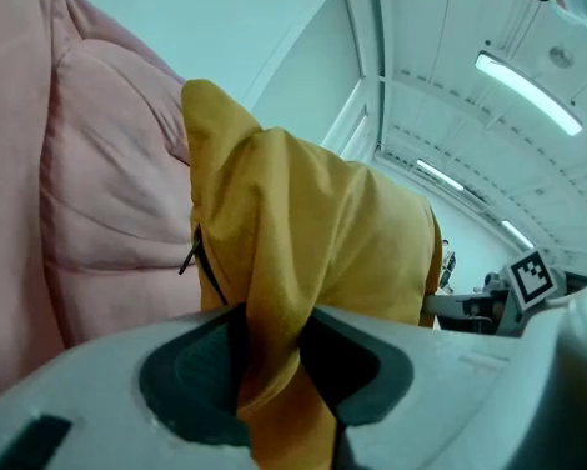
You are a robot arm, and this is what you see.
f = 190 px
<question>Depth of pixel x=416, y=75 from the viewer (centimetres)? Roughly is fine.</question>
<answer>184</answer>
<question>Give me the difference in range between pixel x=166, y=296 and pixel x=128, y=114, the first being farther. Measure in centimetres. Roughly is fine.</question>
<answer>9</answer>
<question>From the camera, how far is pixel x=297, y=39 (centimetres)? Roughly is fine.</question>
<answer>93</answer>
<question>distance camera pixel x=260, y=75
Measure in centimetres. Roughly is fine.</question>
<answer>82</answer>
